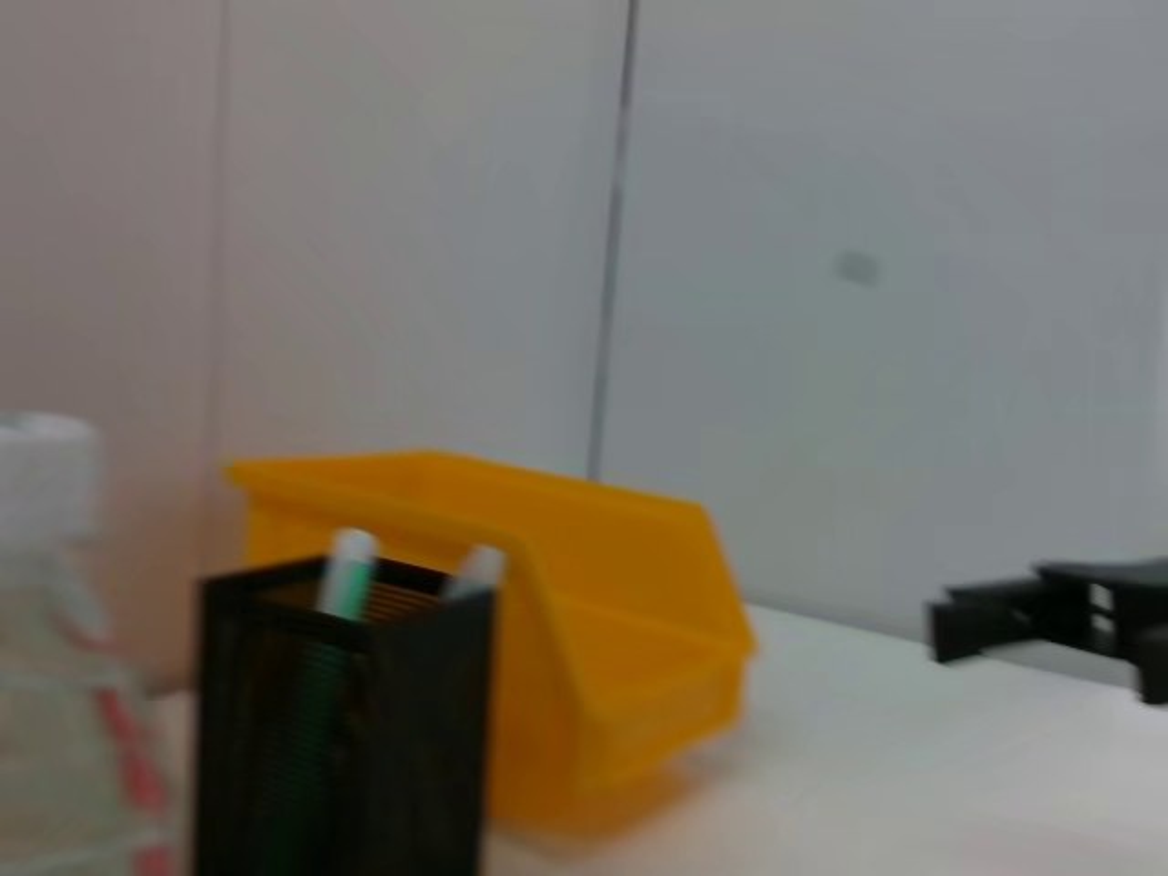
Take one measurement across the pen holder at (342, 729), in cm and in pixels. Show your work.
Actual size ≈ 9.2 cm
Edges: (200, 715), (486, 724)
Size in the image = √((486 − 200)² + (724 − 715)²) = 286 px
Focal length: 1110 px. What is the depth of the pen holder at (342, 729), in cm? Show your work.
Depth = focal length × actual size ÷ size in the image = 1110 × 9.2 ÷ 286 = 35.7 cm
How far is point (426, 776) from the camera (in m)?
0.353
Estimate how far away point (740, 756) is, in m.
0.539
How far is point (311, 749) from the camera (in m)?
0.332
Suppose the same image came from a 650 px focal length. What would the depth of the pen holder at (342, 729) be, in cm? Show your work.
Depth = focal length × actual size ÷ size in the image = 650 × 9.2 ÷ 286 = 20.9 cm
